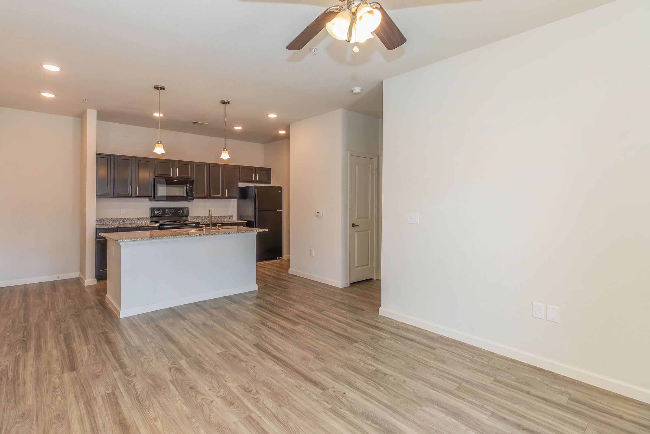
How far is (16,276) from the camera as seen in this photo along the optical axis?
15.9 feet

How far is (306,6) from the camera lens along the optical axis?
2283 mm

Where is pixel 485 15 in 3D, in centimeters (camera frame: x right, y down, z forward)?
(117, -146, 236)

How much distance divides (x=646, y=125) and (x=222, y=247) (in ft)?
13.9

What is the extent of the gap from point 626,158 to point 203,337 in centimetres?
359

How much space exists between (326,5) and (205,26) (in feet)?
3.19

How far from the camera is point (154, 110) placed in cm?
485

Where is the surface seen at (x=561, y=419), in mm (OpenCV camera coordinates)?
(1394, 1191, 1916)

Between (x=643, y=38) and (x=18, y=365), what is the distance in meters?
4.96

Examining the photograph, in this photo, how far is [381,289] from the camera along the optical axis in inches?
144

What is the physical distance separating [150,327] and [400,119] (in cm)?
334

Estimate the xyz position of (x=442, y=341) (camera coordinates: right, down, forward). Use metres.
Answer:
(1.08, 1.14, 2.98)

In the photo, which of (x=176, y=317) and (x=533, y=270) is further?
(x=176, y=317)

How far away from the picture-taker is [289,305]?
3.98m

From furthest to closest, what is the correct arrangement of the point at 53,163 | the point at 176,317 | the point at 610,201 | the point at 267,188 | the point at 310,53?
the point at 267,188
the point at 53,163
the point at 176,317
the point at 310,53
the point at 610,201

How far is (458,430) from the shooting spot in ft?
5.94

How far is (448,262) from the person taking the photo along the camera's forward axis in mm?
3074

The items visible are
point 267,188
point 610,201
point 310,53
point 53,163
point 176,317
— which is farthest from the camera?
point 267,188

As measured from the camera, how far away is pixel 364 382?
2295 millimetres

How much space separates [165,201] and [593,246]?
6299 millimetres

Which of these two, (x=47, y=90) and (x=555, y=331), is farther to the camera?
(x=47, y=90)

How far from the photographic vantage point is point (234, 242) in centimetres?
446

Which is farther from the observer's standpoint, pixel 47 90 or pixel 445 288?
pixel 47 90
